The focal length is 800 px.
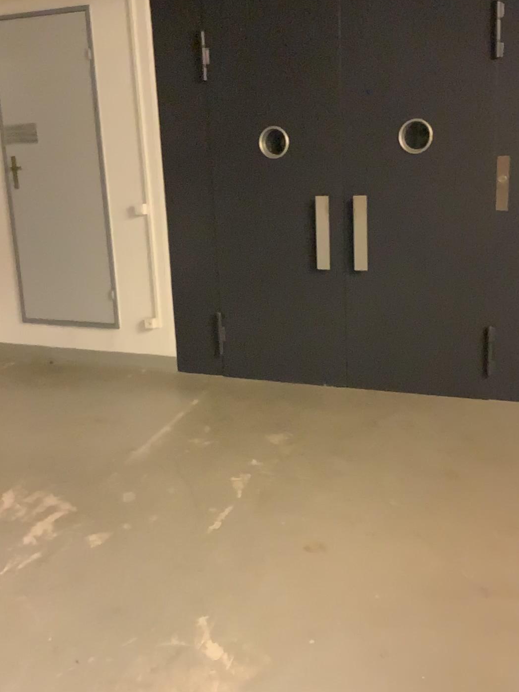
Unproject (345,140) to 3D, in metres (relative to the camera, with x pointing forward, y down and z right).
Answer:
(4.67, -1.22, 0.51)

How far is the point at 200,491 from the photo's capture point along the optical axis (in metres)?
3.69

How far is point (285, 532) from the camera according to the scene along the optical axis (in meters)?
3.26

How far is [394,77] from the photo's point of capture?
175 inches

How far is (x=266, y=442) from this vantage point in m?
4.24

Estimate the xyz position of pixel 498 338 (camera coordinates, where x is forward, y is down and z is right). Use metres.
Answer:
(4.62, -0.04, 1.39)

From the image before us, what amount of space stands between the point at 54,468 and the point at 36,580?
1071mm

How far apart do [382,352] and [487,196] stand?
1.14 meters

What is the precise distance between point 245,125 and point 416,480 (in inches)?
97.3

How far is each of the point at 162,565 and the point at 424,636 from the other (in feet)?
3.34

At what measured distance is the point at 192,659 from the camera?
2.49m

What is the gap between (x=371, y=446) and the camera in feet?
13.5

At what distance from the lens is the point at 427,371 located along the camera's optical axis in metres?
4.83

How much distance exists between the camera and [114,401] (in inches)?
196

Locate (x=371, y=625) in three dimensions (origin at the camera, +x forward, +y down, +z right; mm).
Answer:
(2609, 904, 364)

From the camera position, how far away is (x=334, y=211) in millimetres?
4816

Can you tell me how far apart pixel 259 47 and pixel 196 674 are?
3623mm

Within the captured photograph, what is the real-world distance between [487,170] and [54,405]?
9.57 ft
